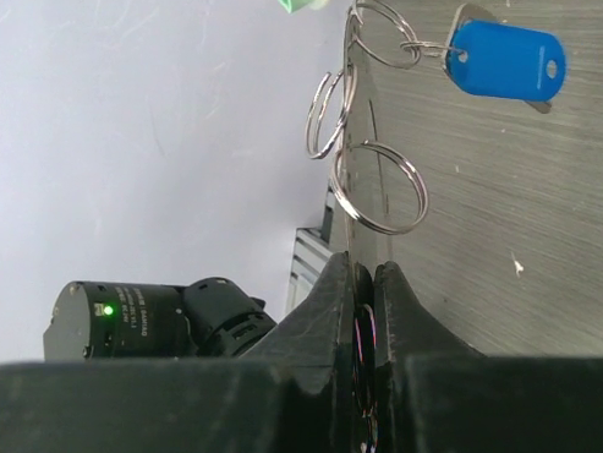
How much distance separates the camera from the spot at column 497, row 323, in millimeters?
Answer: 489 mm from the camera.
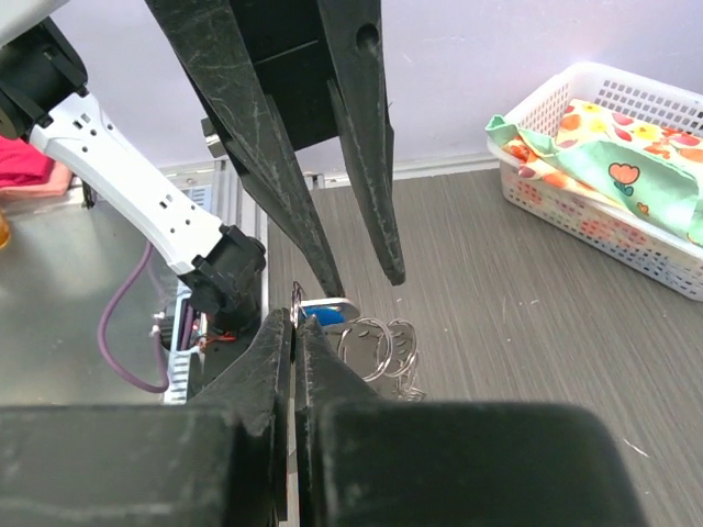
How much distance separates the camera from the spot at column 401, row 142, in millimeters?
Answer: 818 mm from the camera.
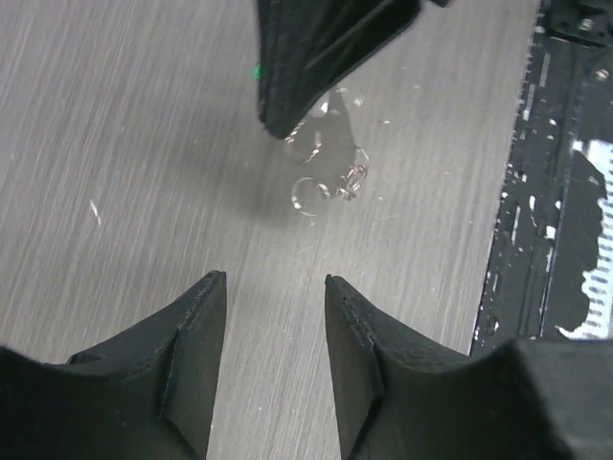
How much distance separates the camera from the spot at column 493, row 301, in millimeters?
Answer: 405 mm from the camera.
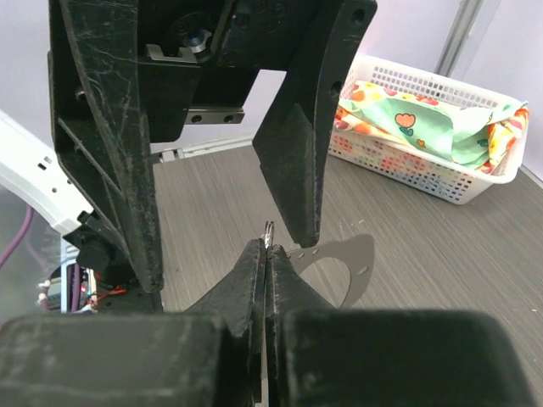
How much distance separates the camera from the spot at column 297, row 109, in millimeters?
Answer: 179 mm from the camera.
